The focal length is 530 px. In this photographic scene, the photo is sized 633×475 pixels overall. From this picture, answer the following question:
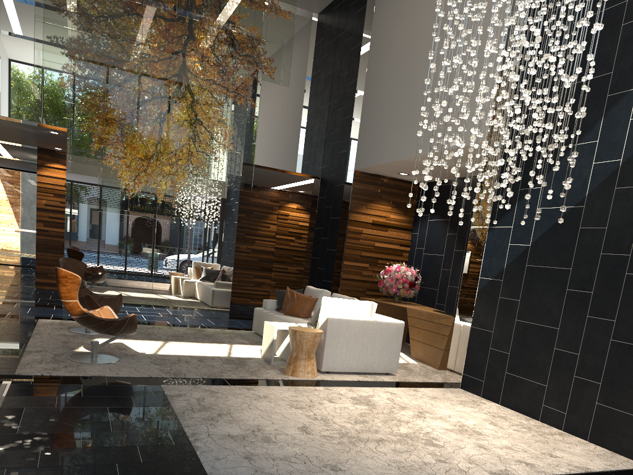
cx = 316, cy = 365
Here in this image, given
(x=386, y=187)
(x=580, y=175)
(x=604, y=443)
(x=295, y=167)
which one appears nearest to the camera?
(x=604, y=443)

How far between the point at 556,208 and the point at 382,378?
254 cm

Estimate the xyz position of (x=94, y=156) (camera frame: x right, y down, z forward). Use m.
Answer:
(-3.20, -3.01, 7.69)

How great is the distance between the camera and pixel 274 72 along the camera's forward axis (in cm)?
841

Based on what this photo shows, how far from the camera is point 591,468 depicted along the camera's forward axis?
398 centimetres

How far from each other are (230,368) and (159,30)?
534 centimetres

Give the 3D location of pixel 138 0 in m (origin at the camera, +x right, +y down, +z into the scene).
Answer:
(-2.50, -5.12, 7.47)

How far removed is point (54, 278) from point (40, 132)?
3.26 m

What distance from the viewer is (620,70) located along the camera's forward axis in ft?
14.8

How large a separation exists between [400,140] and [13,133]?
266 inches

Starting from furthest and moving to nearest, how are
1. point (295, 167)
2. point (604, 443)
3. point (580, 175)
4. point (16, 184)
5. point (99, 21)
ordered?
point (16, 184) > point (295, 167) > point (99, 21) > point (580, 175) > point (604, 443)

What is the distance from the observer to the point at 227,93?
26.9 feet

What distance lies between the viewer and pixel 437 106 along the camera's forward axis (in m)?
4.02

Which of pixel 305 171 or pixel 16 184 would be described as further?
pixel 16 184

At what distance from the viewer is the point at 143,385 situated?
4.81 m

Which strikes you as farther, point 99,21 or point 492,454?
point 99,21

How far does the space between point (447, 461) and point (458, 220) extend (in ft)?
18.5

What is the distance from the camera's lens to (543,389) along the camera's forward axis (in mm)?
5165

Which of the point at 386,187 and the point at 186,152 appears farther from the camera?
the point at 386,187

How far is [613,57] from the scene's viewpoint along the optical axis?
15.0 ft

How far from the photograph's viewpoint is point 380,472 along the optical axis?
342 cm

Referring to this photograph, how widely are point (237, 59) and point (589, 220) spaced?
603 cm

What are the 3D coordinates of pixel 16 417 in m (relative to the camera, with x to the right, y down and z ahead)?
(-2.04, 0.35, 3.64)
